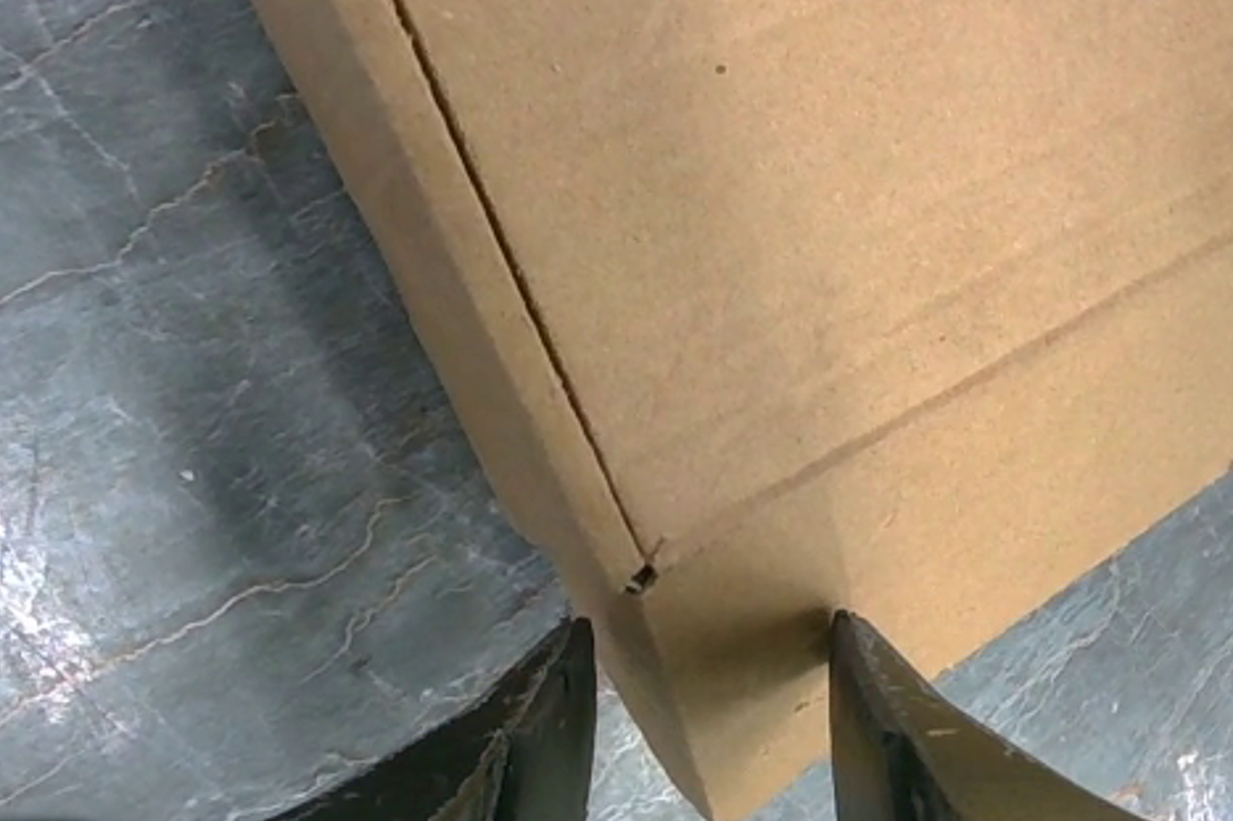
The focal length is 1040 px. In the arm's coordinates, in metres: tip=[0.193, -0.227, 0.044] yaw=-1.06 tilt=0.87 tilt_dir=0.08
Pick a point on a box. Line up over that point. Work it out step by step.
Box: at (856, 241)
Where the gripper would land: (707, 649)
Offset right in the image: about 0.014 m
Offset up in the image: about 0.055 m
Image right, in the arm's axes = (cos(yaw), sin(yaw)) = (cos(-1.06), sin(-1.06)) = (0.489, -0.872)
Image up, in the arm's axes = (-sin(yaw), cos(yaw)) = (0.872, 0.489)
Move = offset right * image right + offset up * image up = 0.014 * (0.489, -0.872) + 0.055 * (0.872, 0.489) = (0.055, 0.015) m
Goal = tip + move = (0.193, -0.227) + (0.055, 0.015) = (0.248, -0.212) m
Length of the move = sqrt(0.055^2 + 0.015^2) = 0.057 m
Already lined up (within 0.02 m)? 0.057 >= 0.02, so no
